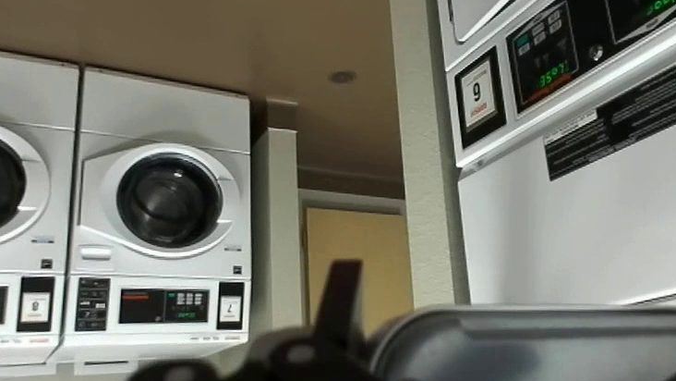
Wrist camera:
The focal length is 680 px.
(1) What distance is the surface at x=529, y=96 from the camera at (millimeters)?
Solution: 999 mm.
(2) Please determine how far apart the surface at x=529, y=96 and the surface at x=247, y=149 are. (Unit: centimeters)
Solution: Roughly 261.1 cm.
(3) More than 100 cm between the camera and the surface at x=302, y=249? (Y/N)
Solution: Y
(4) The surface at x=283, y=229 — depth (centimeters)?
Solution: It's roughly 345.6 cm from the lens.
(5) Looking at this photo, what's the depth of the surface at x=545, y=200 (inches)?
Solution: That's 37.3 in.
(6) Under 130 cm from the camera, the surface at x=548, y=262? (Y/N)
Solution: Y
